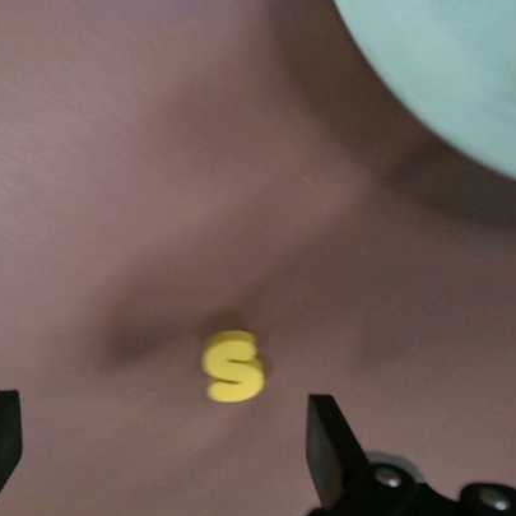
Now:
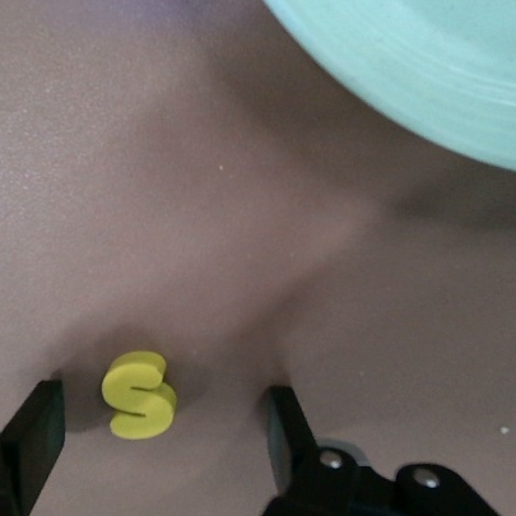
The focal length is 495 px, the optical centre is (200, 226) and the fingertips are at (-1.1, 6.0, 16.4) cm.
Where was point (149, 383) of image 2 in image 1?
[243, 356]
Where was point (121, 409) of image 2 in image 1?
[218, 378]
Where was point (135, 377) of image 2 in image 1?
[232, 352]
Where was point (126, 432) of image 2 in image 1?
[221, 396]
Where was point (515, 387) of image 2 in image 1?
out of view
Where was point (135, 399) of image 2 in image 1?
[231, 369]
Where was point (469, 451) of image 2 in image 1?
[498, 411]
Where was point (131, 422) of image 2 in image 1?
[226, 388]
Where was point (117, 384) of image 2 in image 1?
[216, 357]
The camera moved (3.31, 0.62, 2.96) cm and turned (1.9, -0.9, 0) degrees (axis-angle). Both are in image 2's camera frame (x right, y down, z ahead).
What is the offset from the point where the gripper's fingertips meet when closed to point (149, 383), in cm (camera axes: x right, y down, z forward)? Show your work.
Same point in image 1: (243, 356)
Lens distortion: small
With the camera's turn undone = (243, 356) rotated by (-1.9, 0.9, 0) degrees = (251, 374)
Disparity in x = 251 - 149 = 102 px
Pixels from centre = 251 - 200 = 51 px
Depth = (focal length · move right - pixels from centre · move ahead) / disparity = (495 · 3.31 - 51 · 2.96) / 102 = (1638.45 - 150.96) / 102 = 1487.49 / 102 = 14.6 cm
Right of the camera = (x - centre x) · depth / focal length = (149 - 200) · 14.6 / 495 = -1.5 cm
Down from the camera = (y - centre y) · depth / focal length = (383 - 226) · 14.6 / 495 = 4.6 cm
From the fingertips = (right, down, depth) - fingertips = (-1.5, 4.6, 14.6) - (-1.1, 6.0, 16.4) = (-0.4, -1.4, -1.8) cm
Is that point where the fingertips would close? maybe
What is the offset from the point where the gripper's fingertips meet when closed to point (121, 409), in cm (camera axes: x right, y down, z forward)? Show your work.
Same point in image 1: (218, 378)
Lens distortion: small
With the camera's turn undone = (218, 378) rotated by (-1.9, 0.9, 0) degrees = (226, 396)
Disparity in x = 226 - 121 = 105 px
Pixels from centre = 226 - 200 = 26 px
Depth = (focal length · move right - pixels from centre · move ahead) / disparity = (495 · 3.31 - 26 · 2.96) / 105 = (1638.45 - 76.96) / 105 = 1561.49 / 105 = 14.9 cm
Right of the camera = (x - centre x) · depth / focal length = (121 - 200) · 14.9 / 495 = -2.4 cm
Down from the camera = (y - centre y) · depth / focal length = (409 - 226) · 14.9 / 495 = 5.5 cm
From the fingertips = (right, down, depth) - fingertips = (-2.4, 5.5, 14.9) - (-1.1, 6.0, 16.4) = (-1.3, -0.5, -1.5) cm
Is that point where the fingertips would close? yes
